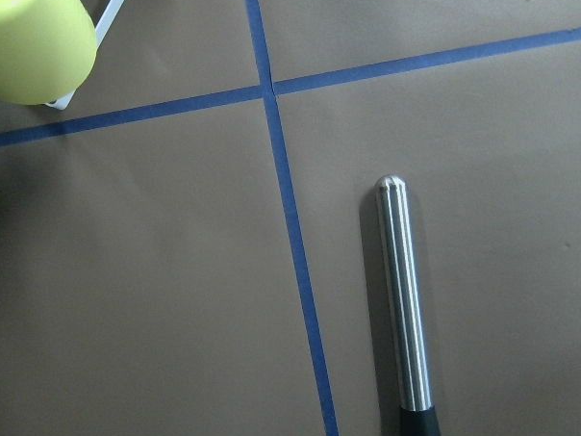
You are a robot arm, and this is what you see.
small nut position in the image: not in frame
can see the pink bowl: no
camera range to the spot at pixel (x=528, y=106): 34.0 centimeters
steel muddler pixel: (x=403, y=294)
